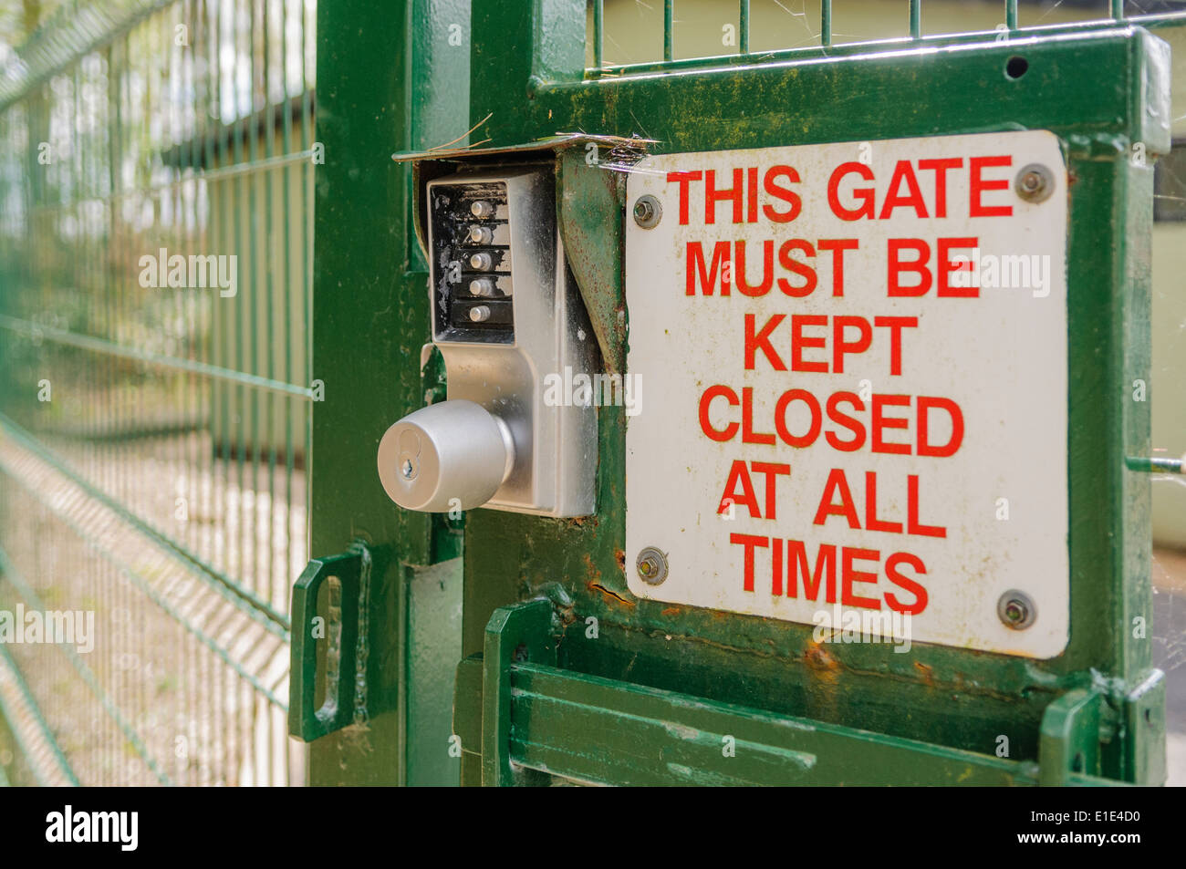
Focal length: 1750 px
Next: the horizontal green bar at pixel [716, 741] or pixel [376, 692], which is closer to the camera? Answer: Checking the horizontal green bar at pixel [716, 741] against pixel [376, 692], the one with less depth is the horizontal green bar at pixel [716, 741].
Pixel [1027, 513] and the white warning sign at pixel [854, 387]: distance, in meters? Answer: The straight-line distance between pixel [1027, 513] and the white warning sign at pixel [854, 387] is 0.103 m.
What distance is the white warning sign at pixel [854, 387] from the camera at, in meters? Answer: The estimated depth of the white warning sign at pixel [854, 387] from the camera is 0.846 m.
